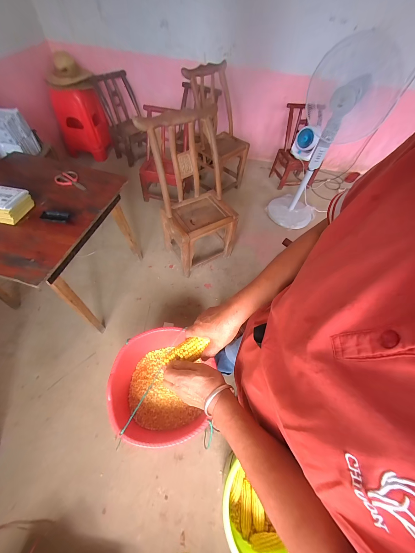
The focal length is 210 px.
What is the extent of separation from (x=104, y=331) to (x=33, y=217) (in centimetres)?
71.4

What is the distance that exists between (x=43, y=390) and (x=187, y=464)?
2.767 ft

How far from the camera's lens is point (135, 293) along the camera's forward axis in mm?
1434

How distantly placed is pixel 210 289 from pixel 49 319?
1.026 m

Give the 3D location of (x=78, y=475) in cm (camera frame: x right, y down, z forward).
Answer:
(-58.8, 90.8, 94.2)

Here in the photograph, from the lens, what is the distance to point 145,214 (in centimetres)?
170.2

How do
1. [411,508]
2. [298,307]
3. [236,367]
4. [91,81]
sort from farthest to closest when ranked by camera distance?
[91,81] → [236,367] → [298,307] → [411,508]

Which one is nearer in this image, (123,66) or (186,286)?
(186,286)

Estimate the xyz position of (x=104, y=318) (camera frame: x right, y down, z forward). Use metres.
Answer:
(-0.650, 0.264, 1.300)

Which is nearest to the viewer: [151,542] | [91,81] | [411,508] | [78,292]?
[411,508]

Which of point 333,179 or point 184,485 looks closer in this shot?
point 184,485

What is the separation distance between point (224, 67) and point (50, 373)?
227.0cm

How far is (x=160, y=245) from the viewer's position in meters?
1.680

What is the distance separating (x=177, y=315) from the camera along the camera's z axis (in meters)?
1.391

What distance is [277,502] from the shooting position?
0.234 meters

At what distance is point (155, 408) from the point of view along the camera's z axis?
990 mm

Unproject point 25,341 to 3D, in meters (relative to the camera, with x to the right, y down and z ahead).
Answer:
(-1.098, 0.390, 1.247)

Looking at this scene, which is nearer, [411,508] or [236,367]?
[411,508]

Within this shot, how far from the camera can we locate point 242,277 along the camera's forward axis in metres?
1.626

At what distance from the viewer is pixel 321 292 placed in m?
0.207

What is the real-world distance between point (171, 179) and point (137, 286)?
36.01 inches

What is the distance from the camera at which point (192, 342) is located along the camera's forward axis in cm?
43.1

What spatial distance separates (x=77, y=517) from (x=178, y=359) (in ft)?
3.583
